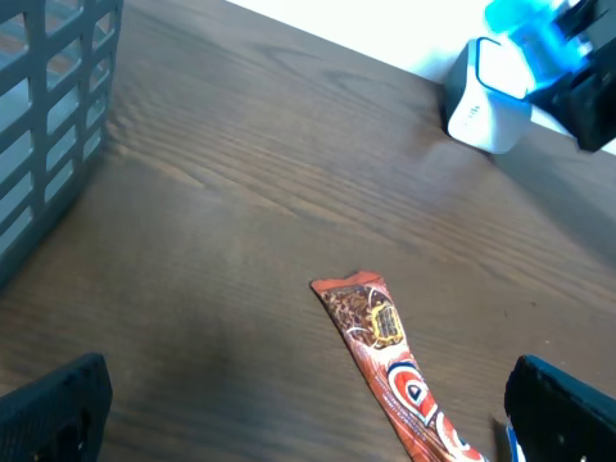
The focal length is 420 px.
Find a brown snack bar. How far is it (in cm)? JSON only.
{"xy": [356, 297], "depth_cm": 26.8}
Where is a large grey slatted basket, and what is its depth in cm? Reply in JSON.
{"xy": [4, 62], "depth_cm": 12.9}
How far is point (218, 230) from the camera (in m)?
0.288
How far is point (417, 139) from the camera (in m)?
0.466
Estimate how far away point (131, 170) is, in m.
0.294
